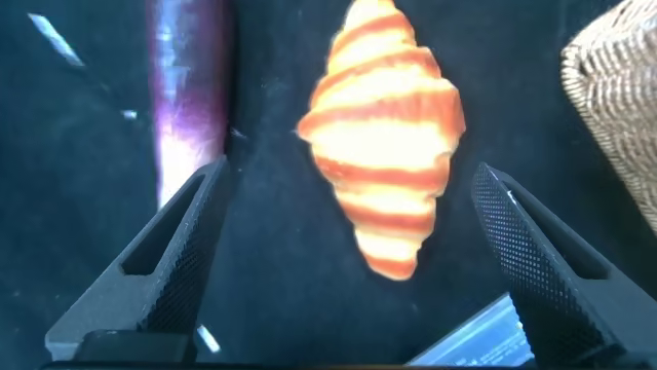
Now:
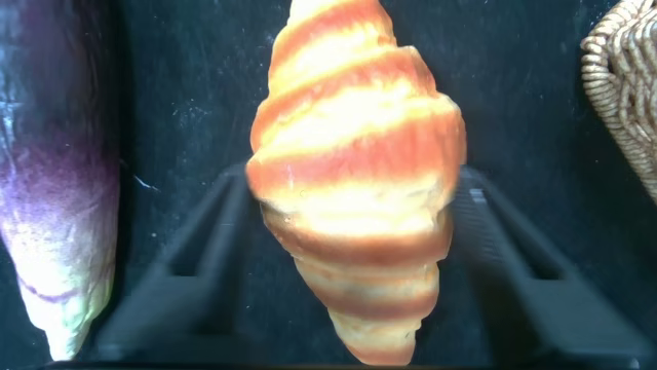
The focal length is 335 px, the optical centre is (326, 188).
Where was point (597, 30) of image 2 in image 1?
[572, 43]
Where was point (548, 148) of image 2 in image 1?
[533, 129]
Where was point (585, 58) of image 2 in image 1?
[563, 63]
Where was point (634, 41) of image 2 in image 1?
[594, 50]
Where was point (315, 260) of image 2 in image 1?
[353, 177]
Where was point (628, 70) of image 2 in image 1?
[592, 71]
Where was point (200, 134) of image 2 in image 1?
[280, 102]
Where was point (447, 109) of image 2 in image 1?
[446, 85]
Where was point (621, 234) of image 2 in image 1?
[592, 202]
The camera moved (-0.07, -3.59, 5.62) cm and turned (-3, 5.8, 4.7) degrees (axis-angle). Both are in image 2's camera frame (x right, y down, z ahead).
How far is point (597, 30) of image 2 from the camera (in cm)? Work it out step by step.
Match in image 1: (572, 43)
Lens distortion: small
Corrected for the turn = (572, 43) rotated by (3, -5.8, -4.7) degrees = (516, 14)
Shift in x = 516 - 597 = -81 px
Pixels from centre = 516 - 326 = 190 px
Depth = (focal length · move right - pixels from centre · move ahead) / shift = (335 · (-0.07) - 190 · 5.62) / (-81) = (-23.45 - 1067.8) / (-81) = -1091.25 / (-81) = 13.5 cm
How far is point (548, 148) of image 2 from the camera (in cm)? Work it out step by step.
Match in image 1: (533, 129)
Lens distortion: small
Corrected for the turn = (533, 129) rotated by (3, -5.8, -4.7) degrees = (485, 100)
Shift in x = 485 - 548 = -63 px
Pixels from centre = 485 - 326 = 159 px
Depth = (focal length · move right - pixels from centre · move ahead) / shift = (335 · (-0.07) - 159 · 5.62) / (-63) = (-23.45 - 893.58) / (-63) = -917.03 / (-63) = 14.6 cm
